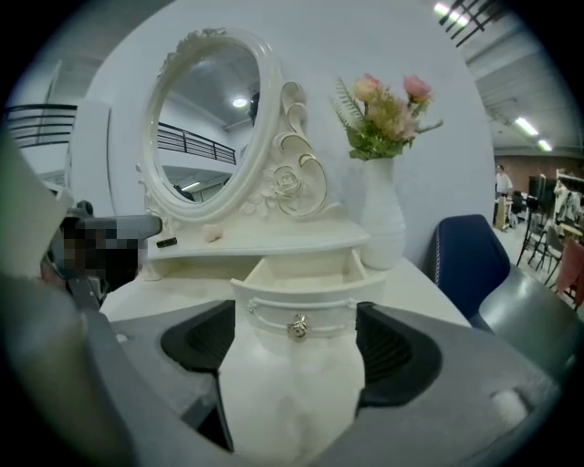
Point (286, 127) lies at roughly 10.1 in from the camera.
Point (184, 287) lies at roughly 11.1 in from the camera.
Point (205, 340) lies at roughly 1.9 in from the camera.
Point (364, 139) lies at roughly 7.1 in from the camera.
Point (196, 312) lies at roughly 2.2 in from the camera.
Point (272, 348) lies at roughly 5.4 in from the camera.
